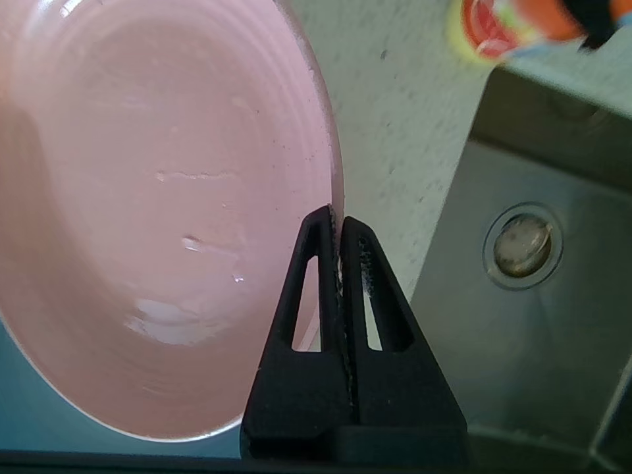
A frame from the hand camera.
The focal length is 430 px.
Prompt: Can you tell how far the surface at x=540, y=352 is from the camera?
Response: 62.5 centimeters

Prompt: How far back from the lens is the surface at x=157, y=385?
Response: 17.6 centimeters

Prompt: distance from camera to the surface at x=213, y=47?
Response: 16.2 centimeters

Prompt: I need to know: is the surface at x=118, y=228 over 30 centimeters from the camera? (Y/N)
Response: N

